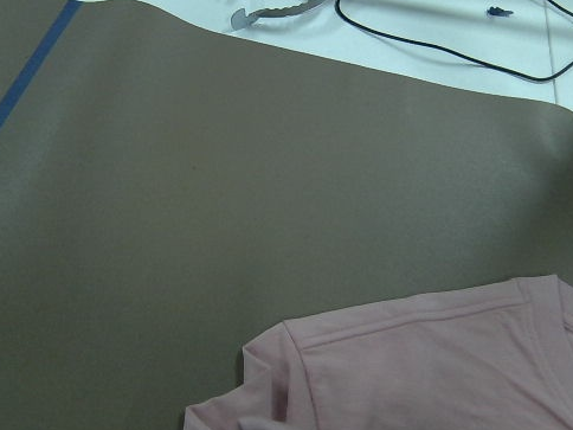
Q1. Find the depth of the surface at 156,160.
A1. 31.6 centimeters

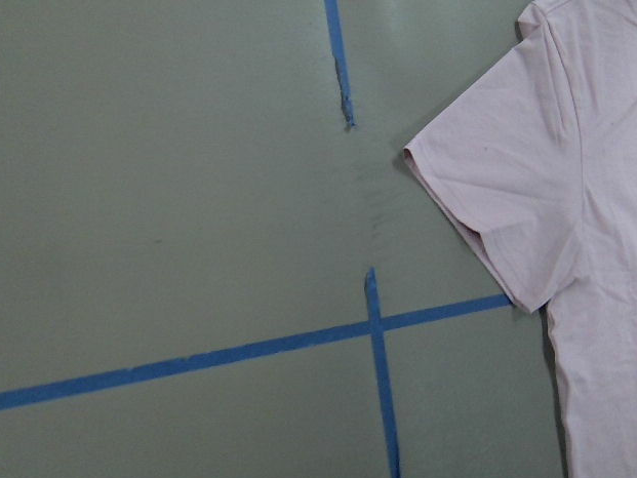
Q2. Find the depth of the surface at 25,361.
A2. 28.1 centimeters

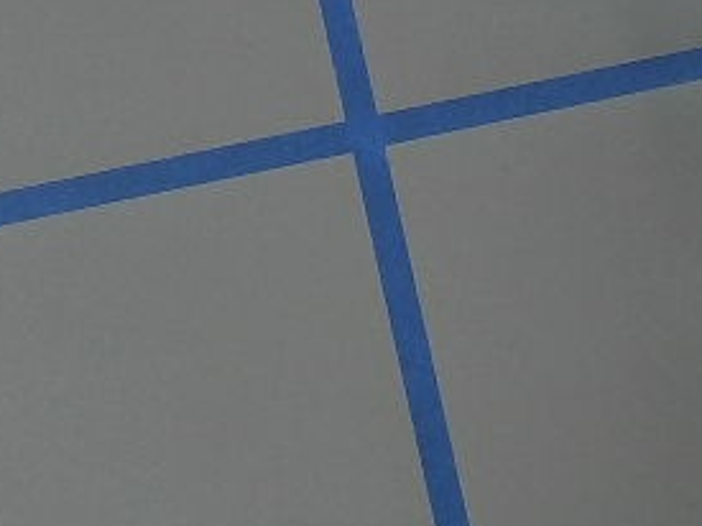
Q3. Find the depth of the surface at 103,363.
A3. 36.2 centimeters

